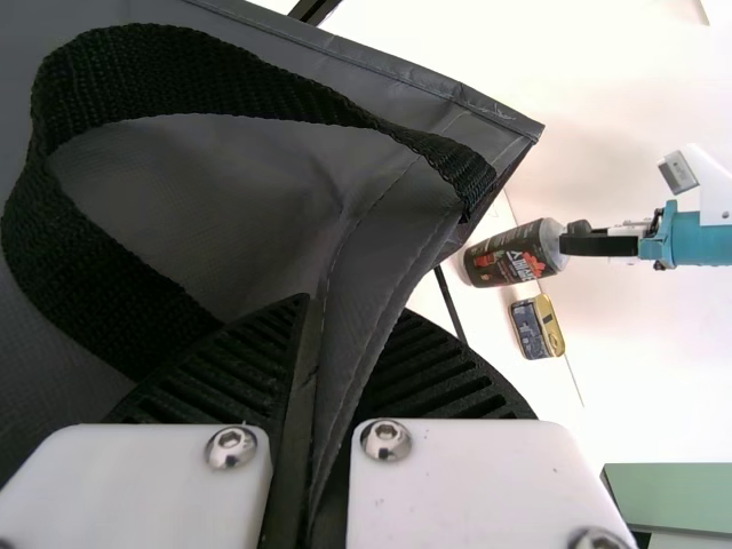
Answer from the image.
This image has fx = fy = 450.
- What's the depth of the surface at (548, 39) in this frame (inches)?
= 25.6
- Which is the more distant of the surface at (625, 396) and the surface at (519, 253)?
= surface at (625, 396)
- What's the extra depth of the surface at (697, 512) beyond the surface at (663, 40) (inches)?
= 43.5
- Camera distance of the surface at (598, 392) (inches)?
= 32.3
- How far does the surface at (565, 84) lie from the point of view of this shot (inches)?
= 28.8
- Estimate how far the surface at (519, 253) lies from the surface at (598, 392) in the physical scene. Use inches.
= 15.9
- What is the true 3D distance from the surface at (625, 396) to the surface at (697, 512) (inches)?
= 57.6
